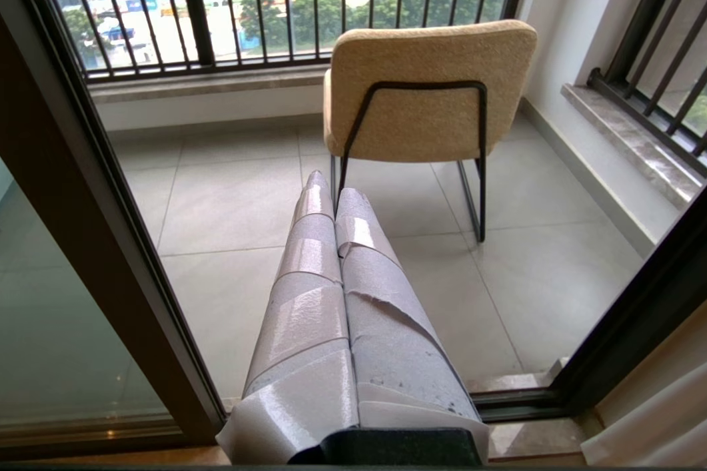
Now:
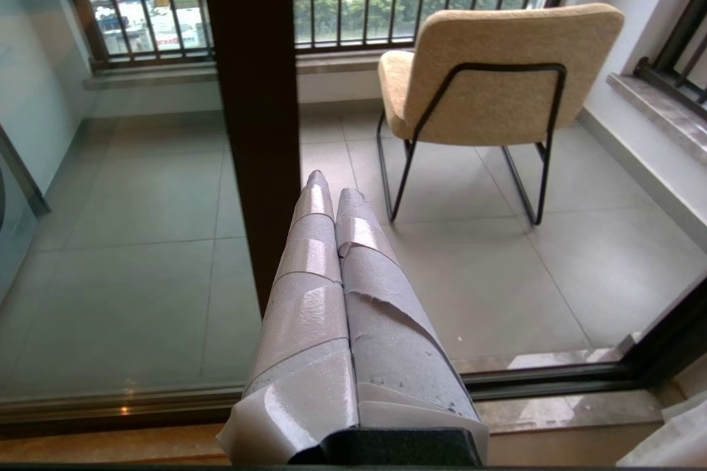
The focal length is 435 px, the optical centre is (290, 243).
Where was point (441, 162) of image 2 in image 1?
[392, 177]
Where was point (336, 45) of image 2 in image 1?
[289, 60]
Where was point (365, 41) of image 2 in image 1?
[318, 55]
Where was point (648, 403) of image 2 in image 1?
[571, 432]
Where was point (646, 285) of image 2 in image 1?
[587, 305]
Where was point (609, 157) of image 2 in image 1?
[565, 169]
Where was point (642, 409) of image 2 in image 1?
[563, 439]
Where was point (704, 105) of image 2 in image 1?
[649, 117]
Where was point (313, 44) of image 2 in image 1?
[265, 59]
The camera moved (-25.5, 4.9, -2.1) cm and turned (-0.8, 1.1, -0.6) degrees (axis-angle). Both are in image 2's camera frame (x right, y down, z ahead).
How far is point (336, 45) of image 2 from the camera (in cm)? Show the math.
In image 1: (289, 60)
Lens distortion: small
Without the rotation = (289, 60) rotated by (0.8, -1.1, 0.6) degrees = (283, 53)
Disparity in x = 283 - 336 = -53 px
Pixels from centre = 283 - 290 = -7 px
Depth = (focal length * move right - pixels from centre * move ahead) / disparity = (435 * (-25.5) - (-7) * (-2.1)) / (-53) = (-11092.5 - 14.7) / (-53) = -11107.2 / (-53) = 209.6 cm
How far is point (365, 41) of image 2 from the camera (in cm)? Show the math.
In image 1: (318, 55)
Lens distortion: small
Without the rotation = (318, 55) rotated by (0.8, -1.1, 0.6) degrees = (312, 48)
Disparity in x = 312 - 365 = -53 px
Pixels from centre = 312 - 290 = 22 px
Depth = (focal length * move right - pixels from centre * move ahead) / disparity = (435 * (-25.5) - 22 * (-2.1)) / (-53) = (-11092.5 - (-46.2)) / (-53) = -11046.3 / (-53) = 208.4 cm
